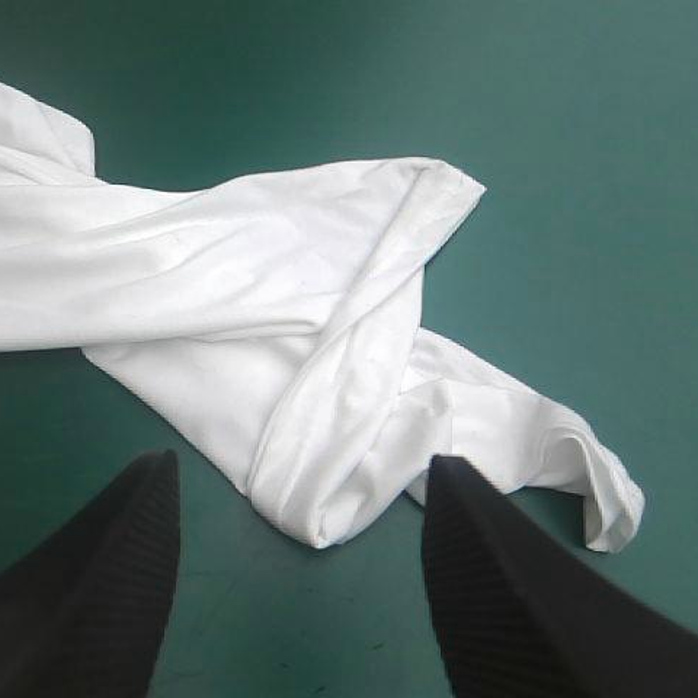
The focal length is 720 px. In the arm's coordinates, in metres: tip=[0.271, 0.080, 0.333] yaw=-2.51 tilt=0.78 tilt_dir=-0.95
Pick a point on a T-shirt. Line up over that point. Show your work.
T-shirt: at (192, 261)
Spot straight below the gripper: (283, 587)
Error right in the picture ≈ -0.055 m
Error up in the picture ≈ 0.172 m
Picture right, in the arm's axes = (cos(yaw), sin(yaw)) = (cos(-2.51), sin(-2.51)) = (-0.807, -0.590)
Picture up, in the arm's axes = (-sin(yaw), cos(yaw)) = (0.590, -0.807)
Move = error right × picture right + error up × picture up = -0.055 × (-0.807, -0.590) + 0.172 × (0.590, -0.807) = (0.146, -0.106) m
Goal = tip + move = (0.271, 0.080) + (0.146, -0.106) = (0.417, -0.026) m
Distance to move = √(0.146² + (-0.106)²) = 0.180 m
Already lined up (within 0.02 m)? 0.180 ≥ 0.02, so no
